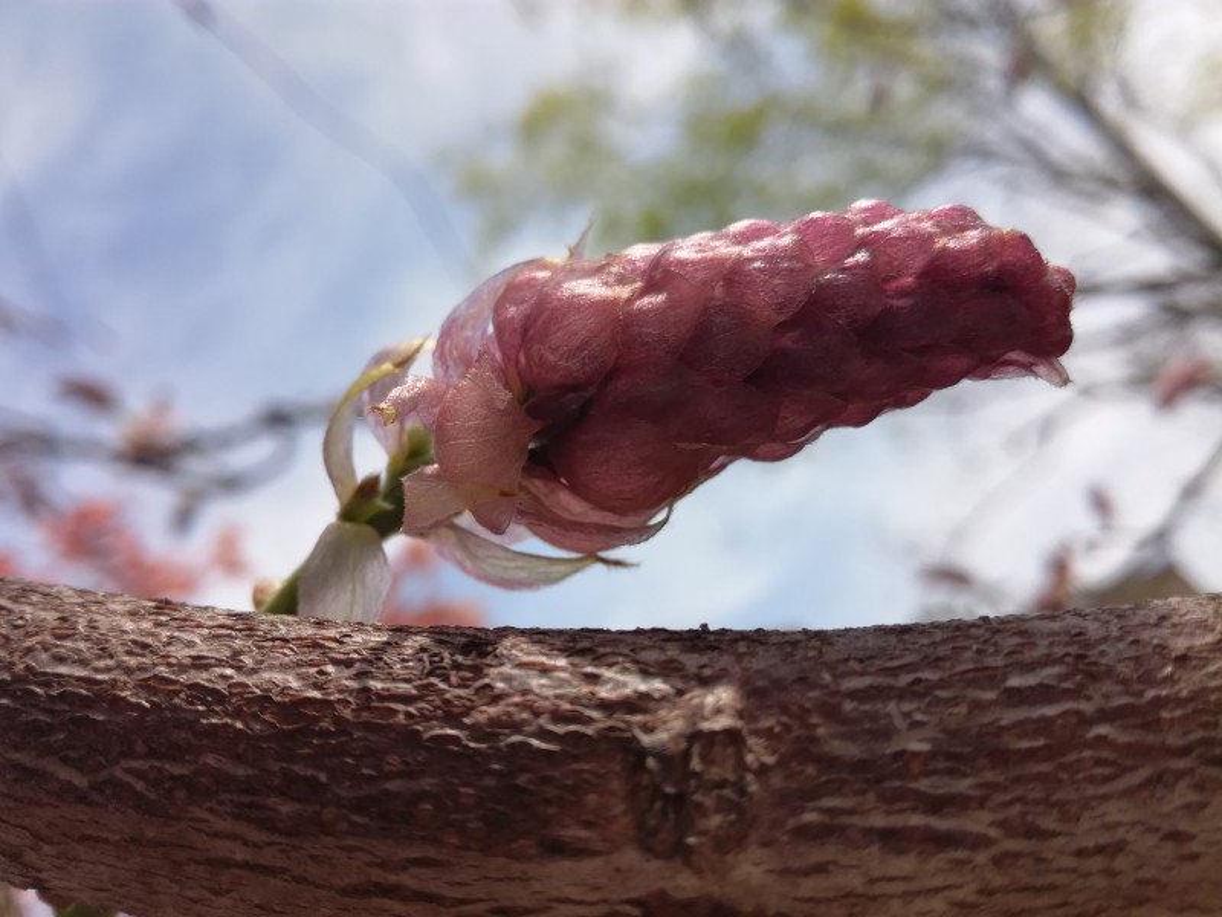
- The green stem @ (367, 511) — how long is it? Round it.
- 1 centimeter
